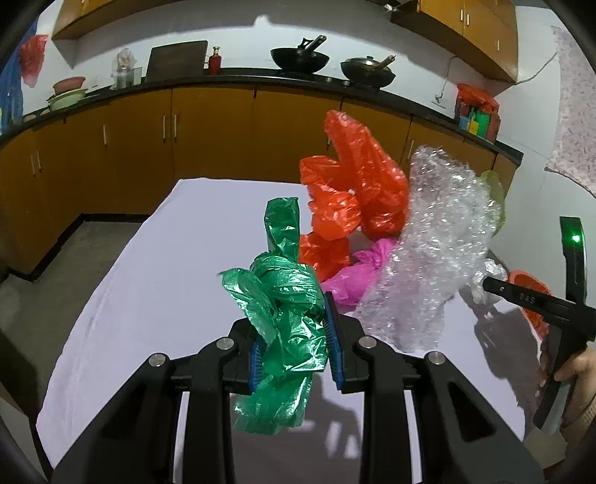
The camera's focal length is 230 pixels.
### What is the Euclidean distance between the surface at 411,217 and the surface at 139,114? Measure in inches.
45.0 in

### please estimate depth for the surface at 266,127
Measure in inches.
35.0 in

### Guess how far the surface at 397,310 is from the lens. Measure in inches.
6.6 in

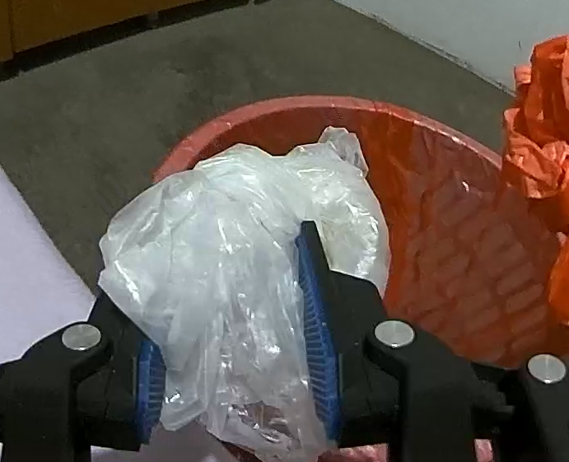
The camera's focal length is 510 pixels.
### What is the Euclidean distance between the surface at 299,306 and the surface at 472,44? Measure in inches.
60.8 in

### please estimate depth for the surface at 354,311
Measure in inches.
3.5 in

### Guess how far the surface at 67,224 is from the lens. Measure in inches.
32.7 in

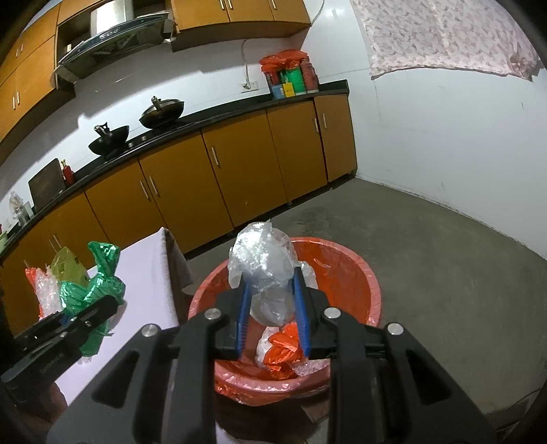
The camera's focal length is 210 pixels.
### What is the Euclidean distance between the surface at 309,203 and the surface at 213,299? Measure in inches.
49.1 in

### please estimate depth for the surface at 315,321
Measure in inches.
2.9 in

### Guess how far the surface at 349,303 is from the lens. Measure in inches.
12.5 in

